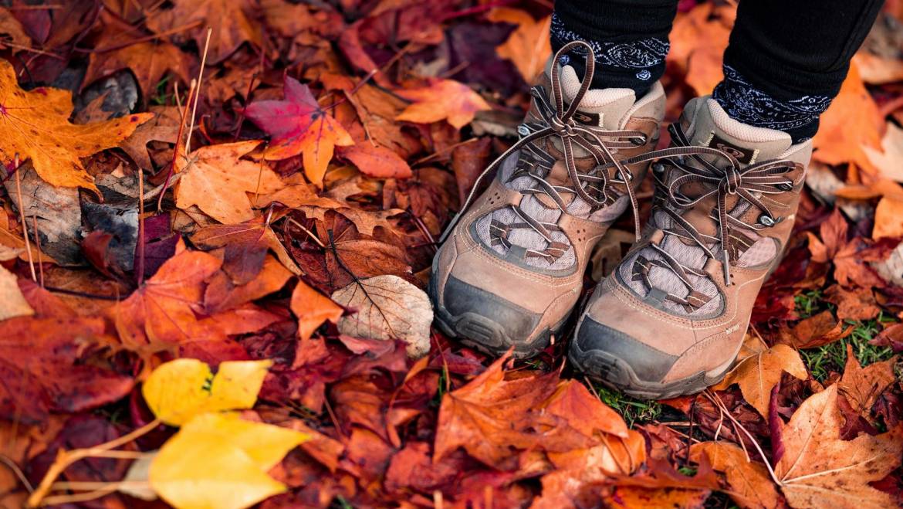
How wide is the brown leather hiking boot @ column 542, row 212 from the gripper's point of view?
To grasp the brown leather hiking boot @ column 542, row 212, the gripper must open about 9.8 centimetres.
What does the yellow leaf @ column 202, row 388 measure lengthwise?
The length of the yellow leaf @ column 202, row 388 is about 7.6 centimetres.
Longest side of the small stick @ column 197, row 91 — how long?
From one end to the other, the small stick @ column 197, row 91 is roughly 10.2 centimetres.
